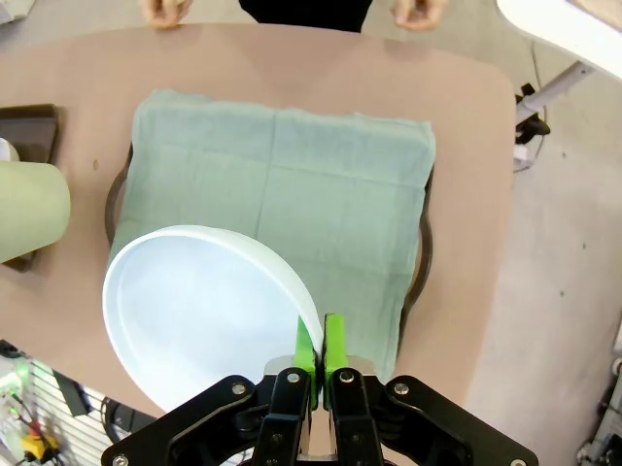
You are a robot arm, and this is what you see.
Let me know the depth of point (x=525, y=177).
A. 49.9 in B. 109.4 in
A
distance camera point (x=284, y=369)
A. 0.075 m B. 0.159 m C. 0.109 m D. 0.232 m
C
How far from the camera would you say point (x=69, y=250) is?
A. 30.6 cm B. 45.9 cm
B
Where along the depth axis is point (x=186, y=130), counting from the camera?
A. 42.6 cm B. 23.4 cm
A
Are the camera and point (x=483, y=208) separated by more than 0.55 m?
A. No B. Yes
A
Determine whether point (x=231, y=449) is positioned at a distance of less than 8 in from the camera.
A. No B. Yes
B
